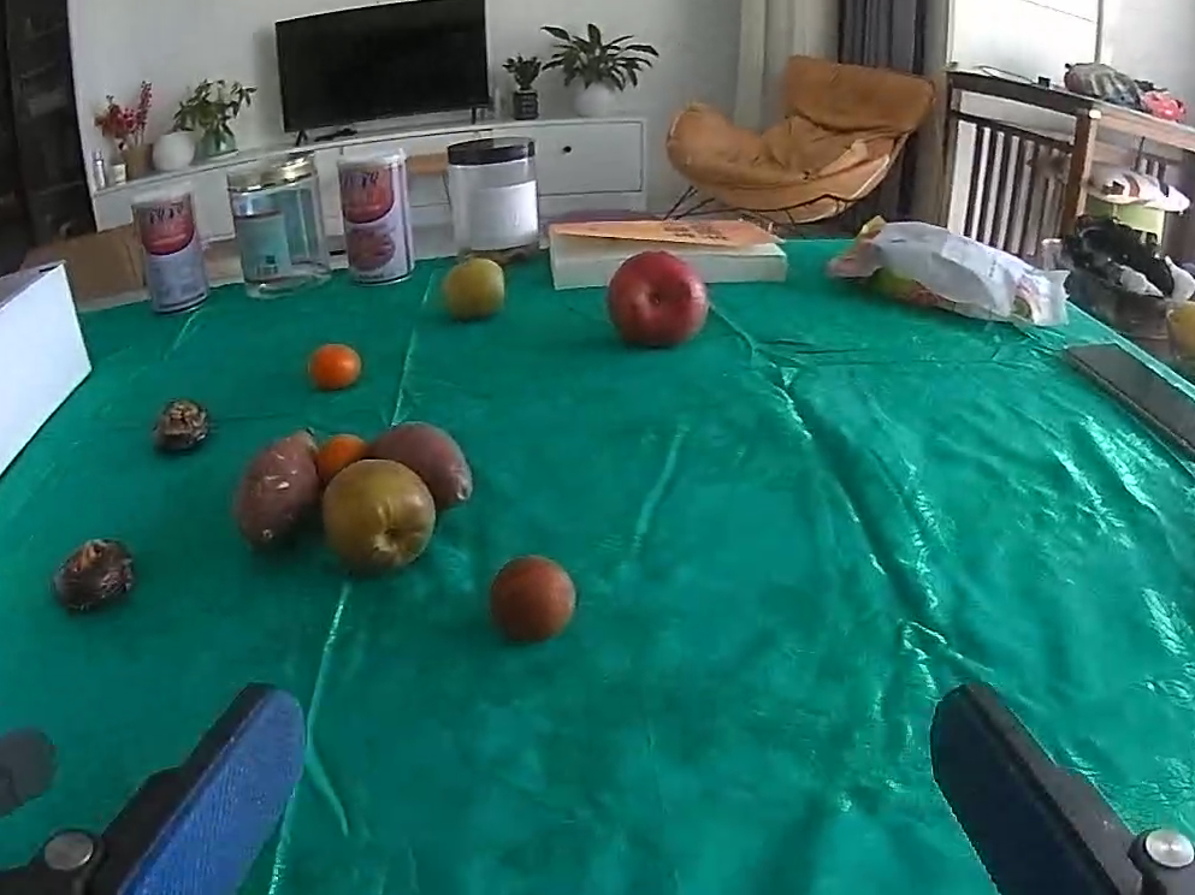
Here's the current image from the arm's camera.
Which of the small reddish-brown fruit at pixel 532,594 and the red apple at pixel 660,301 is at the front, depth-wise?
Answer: The small reddish-brown fruit, it seems.
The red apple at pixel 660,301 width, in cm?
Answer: 6.7 centimeters, roughly.
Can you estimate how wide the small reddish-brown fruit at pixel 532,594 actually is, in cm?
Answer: Around 3.2 centimeters, I'd say.
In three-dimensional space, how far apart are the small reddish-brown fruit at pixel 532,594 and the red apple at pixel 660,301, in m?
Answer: Around 0.274 meters, point to point.
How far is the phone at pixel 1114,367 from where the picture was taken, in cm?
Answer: It's roughly 48.5 centimeters from the lens.
